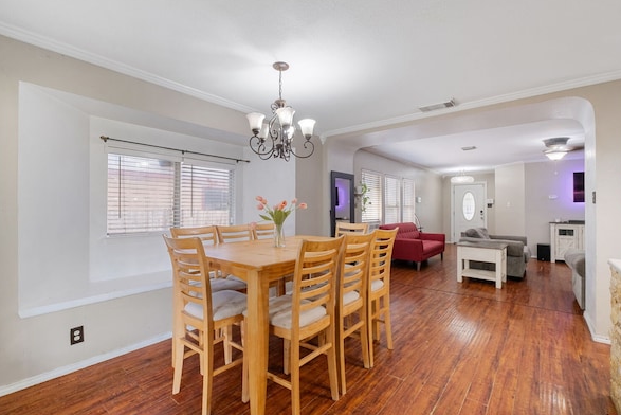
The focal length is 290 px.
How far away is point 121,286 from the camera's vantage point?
9.04 ft

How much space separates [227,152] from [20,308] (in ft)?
8.84

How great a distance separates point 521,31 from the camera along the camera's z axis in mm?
2008

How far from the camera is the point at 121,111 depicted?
2669 mm

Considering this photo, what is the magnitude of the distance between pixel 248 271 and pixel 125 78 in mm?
2158

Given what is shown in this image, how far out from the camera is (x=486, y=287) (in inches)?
181

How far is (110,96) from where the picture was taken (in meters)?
2.48

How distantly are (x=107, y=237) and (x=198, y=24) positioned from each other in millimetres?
2324

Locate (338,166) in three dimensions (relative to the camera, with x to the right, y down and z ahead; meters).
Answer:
(0.47, -0.70, 4.97)

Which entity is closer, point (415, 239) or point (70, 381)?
point (70, 381)

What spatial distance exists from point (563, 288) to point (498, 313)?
78.8 inches

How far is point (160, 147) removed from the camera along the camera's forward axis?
3.40 meters

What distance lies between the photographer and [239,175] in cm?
440

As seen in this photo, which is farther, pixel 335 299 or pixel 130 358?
pixel 130 358

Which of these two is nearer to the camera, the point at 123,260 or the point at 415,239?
the point at 123,260

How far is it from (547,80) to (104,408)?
451cm

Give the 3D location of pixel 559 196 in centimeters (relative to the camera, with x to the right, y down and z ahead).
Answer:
(602, -27, 702)

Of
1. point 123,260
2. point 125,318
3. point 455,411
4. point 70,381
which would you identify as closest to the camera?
point 455,411

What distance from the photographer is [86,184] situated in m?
2.67

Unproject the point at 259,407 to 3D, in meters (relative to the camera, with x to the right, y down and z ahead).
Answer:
(-0.28, 1.10, 1.63)

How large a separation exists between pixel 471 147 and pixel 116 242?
20.3 feet

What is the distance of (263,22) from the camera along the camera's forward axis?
6.30 feet

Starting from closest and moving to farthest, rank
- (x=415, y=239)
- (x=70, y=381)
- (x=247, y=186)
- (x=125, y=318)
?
(x=70, y=381) < (x=125, y=318) < (x=247, y=186) < (x=415, y=239)
